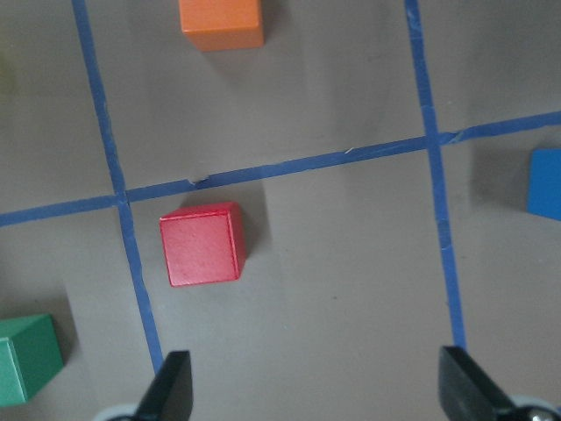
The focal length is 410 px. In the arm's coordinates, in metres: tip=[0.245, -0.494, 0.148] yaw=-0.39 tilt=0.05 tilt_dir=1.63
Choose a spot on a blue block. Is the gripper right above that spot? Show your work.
Blue block: pixel (544, 195)
Where the gripper would land: (302, 270)
Gap right in the image: about 0.174 m
Gap up in the image: about 0.056 m
Image right, in the arm's axes = (cos(yaw), sin(yaw)) = (cos(-0.39), sin(-0.39)) = (0.925, -0.380)
Image up, in the arm's axes = (-sin(yaw), cos(yaw)) = (0.380, 0.925)
Move = gap right * image right + gap up * image up = 0.174 * (0.925, -0.380) + 0.056 * (0.380, 0.925) = (0.182, -0.014) m
Goal = tip + move = (0.245, -0.494) + (0.182, -0.014) = (0.427, -0.508) m
Length of the move = sqrt(0.182^2 + (-0.014)^2) = 0.183 m
Lined up (within 0.02 m)? 0.183 >= 0.02, so no
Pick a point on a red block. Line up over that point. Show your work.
Red block: pixel (202, 236)
Where the gripper would land: (302, 270)
Gap right in the image: about -0.066 m
Gap up in the image: about 0.035 m
Image right, in the arm's axes = (cos(yaw), sin(yaw)) = (cos(-0.39), sin(-0.39)) = (0.925, -0.380)
Image up, in the arm's axes = (-sin(yaw), cos(yaw)) = (0.380, 0.925)
Move = gap right * image right + gap up * image up = -0.066 * (0.925, -0.380) + 0.035 * (0.380, 0.925) = (-0.048, 0.057) m
Goal = tip + move = (0.245, -0.494) + (-0.048, 0.057) = (0.197, -0.437) m
Length of the move = sqrt((-0.048)^2 + 0.057^2) = 0.075 m
Already lined up (within 0.02 m)? 0.075 >= 0.02, so no
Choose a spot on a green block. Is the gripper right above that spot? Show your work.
Green block: pixel (30, 353)
Where the gripper would land: (302, 270)
Gap right in the image: about -0.203 m
Gap up in the image: about -0.051 m
Image right, in the arm's axes = (cos(yaw), sin(yaw)) = (cos(-0.39), sin(-0.39)) = (0.925, -0.380)
Image up, in the arm's axes = (-sin(yaw), cos(yaw)) = (0.380, 0.925)
Move = gap right * image right + gap up * image up = -0.203 * (0.925, -0.380) + (-0.051) * (0.380, 0.925) = (-0.207, 0.030) m
Goal = tip + move = (0.245, -0.494) + (-0.207, 0.030) = (0.038, -0.464) m
Length of the move = sqrt((-0.207)^2 + 0.030^2) = 0.209 m
Lined up (within 0.02 m)? 0.209 >= 0.02, so no
